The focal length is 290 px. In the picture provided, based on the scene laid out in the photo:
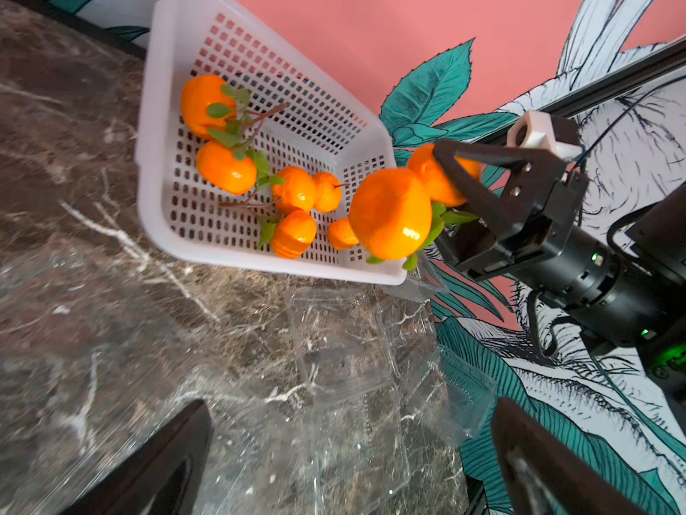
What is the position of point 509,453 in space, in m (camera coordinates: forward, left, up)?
(0.087, -0.050, -0.055)

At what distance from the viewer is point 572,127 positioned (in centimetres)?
24.6

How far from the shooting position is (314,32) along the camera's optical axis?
1.219ft

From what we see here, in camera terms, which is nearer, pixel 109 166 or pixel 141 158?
pixel 141 158

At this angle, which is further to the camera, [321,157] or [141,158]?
[321,157]

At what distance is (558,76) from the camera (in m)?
0.520

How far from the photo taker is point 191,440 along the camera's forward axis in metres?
0.086

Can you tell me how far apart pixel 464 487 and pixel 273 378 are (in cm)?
55.2

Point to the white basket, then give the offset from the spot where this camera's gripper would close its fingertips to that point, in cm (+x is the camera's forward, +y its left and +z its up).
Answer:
(141,147), offset (11.0, 14.5, 12.2)

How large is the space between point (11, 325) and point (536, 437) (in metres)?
0.326

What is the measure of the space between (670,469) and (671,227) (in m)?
0.579

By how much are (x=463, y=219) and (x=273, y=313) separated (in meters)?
0.256

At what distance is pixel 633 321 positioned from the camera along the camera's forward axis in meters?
0.208

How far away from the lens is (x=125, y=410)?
25.4cm

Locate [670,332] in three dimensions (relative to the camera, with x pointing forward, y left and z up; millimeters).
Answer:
(199, -230, -49)

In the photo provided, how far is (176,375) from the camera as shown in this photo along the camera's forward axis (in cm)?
28.7

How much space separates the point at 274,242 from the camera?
0.355 metres

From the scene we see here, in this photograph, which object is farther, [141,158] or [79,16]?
[79,16]
